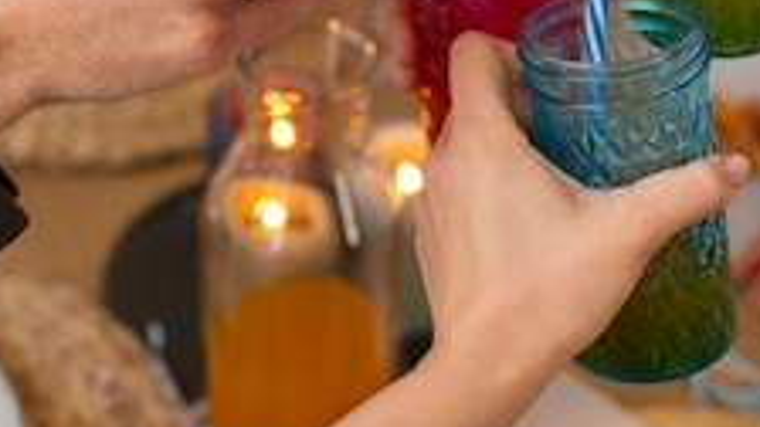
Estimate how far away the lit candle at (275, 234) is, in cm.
120.8
